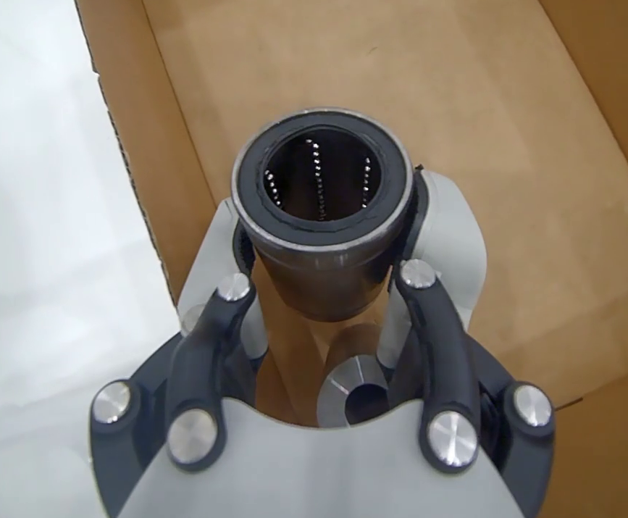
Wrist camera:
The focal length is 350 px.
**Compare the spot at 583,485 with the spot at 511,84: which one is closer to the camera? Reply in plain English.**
The spot at 583,485 is nearer.

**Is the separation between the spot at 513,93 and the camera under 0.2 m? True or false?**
true

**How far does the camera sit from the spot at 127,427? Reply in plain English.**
0.072 m.

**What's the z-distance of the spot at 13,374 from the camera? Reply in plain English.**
Maybe 0.208 m.

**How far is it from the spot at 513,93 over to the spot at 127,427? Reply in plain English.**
Straight line: 0.193 m.

